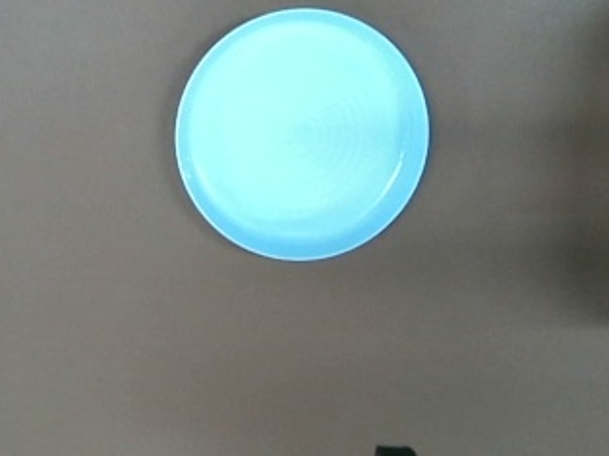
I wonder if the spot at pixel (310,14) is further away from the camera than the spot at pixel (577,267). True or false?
false
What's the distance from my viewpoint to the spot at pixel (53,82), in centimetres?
About 54.4 centimetres from the camera.
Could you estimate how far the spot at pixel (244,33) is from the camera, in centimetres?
The camera is 54.1 centimetres from the spot at pixel (244,33).
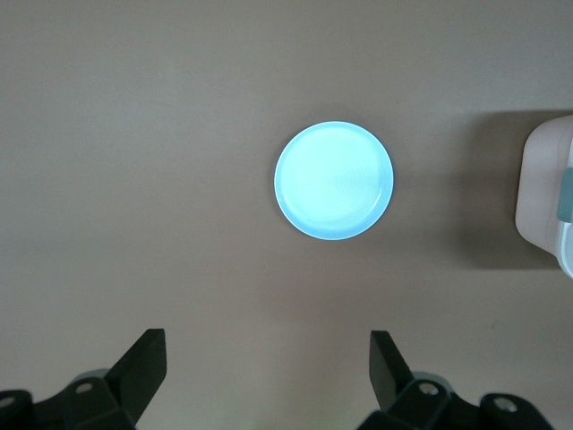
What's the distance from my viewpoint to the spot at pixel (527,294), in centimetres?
About 59.4 centimetres from the camera.
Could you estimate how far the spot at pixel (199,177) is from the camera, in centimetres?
The camera is 56.8 centimetres from the spot at pixel (199,177).
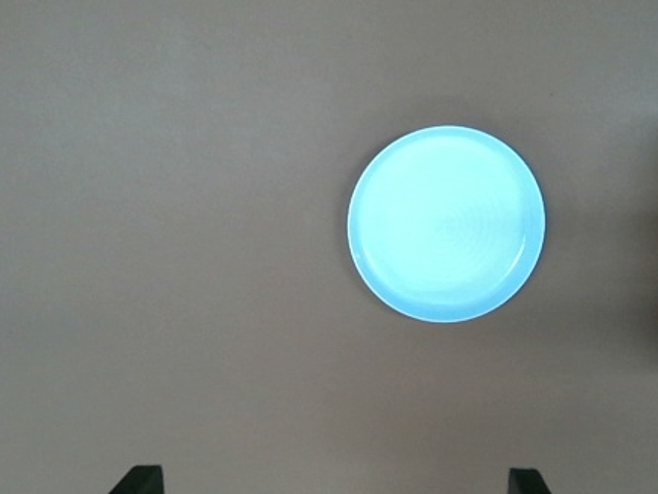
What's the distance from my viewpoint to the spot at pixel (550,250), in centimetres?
About 55.9 centimetres from the camera.
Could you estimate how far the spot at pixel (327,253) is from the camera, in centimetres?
The camera is 58.2 centimetres from the spot at pixel (327,253).
